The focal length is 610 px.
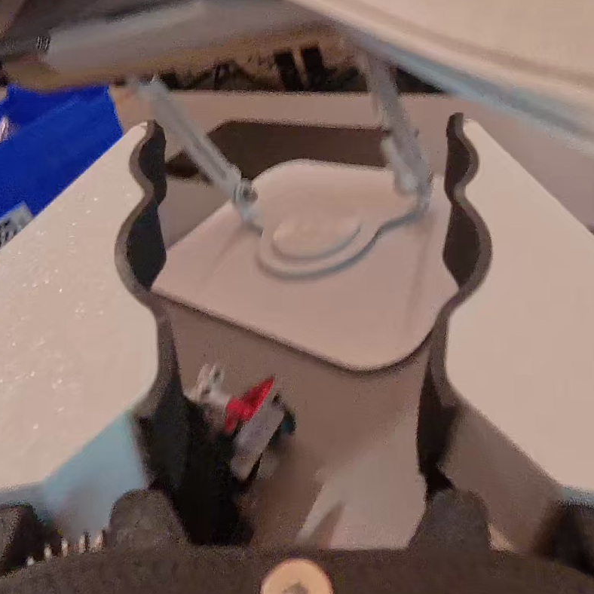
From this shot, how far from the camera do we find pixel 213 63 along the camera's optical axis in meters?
0.295

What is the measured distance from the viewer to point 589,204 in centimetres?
35.0

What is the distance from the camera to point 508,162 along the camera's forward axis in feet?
0.361

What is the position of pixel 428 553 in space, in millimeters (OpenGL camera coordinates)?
(12, -21, -58)

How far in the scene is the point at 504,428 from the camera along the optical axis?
7.1cm

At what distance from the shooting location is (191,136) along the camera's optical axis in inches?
15.50

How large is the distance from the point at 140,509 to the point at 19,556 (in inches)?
0.45

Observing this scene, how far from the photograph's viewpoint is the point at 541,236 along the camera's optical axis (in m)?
0.095

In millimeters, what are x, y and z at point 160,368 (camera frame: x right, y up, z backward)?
(-16, -8, -76)

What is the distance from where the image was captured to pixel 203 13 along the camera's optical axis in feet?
0.855

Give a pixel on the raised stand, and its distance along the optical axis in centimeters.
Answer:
(309, 247), 38.7 centimeters

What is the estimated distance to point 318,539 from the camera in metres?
0.258
